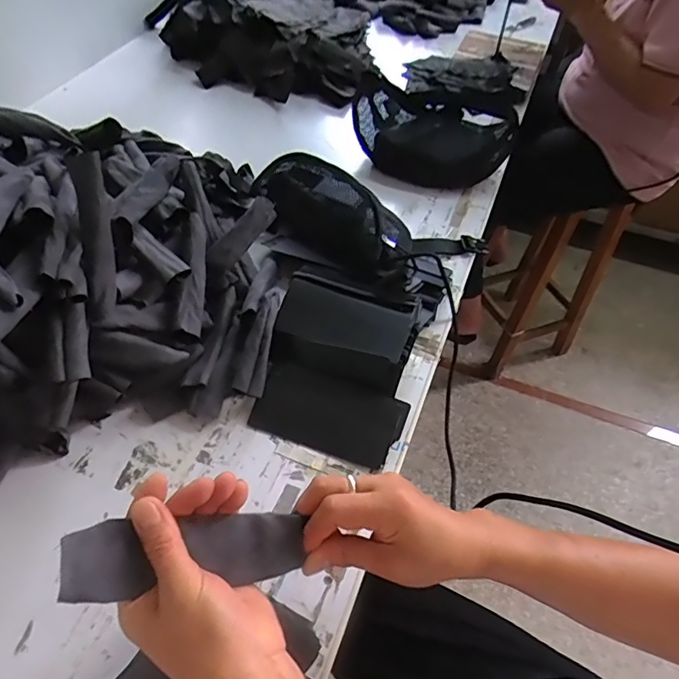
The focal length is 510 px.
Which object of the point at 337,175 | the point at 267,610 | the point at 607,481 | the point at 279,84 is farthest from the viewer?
the point at 607,481

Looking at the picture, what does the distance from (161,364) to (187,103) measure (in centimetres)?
73.6

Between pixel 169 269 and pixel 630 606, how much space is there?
504 mm

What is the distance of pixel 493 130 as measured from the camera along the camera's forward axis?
911mm

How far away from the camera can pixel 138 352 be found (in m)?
0.52

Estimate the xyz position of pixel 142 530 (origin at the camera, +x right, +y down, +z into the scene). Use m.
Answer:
(-0.115, 0.112, 0.286)

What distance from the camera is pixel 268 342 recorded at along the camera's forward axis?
56.9 cm

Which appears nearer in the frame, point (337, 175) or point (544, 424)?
point (337, 175)

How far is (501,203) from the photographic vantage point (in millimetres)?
1168

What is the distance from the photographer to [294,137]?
95.6cm

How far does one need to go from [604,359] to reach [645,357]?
0.14 m

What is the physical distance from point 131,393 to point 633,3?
1074 millimetres

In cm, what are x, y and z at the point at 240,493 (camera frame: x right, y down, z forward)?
(-6.3, 9.8, 31.7)

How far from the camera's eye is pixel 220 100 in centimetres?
102.3

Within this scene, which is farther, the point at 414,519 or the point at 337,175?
the point at 337,175

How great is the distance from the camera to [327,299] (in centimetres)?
61.4

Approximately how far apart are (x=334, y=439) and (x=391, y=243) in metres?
0.27

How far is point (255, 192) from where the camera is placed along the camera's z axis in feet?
2.62

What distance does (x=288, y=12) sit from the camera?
3.429 ft

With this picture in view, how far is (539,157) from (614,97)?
172mm

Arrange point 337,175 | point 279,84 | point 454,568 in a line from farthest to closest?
point 279,84 → point 337,175 → point 454,568

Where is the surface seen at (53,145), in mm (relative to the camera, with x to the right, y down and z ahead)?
(-390, -263, 691)

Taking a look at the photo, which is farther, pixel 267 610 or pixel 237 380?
pixel 237 380
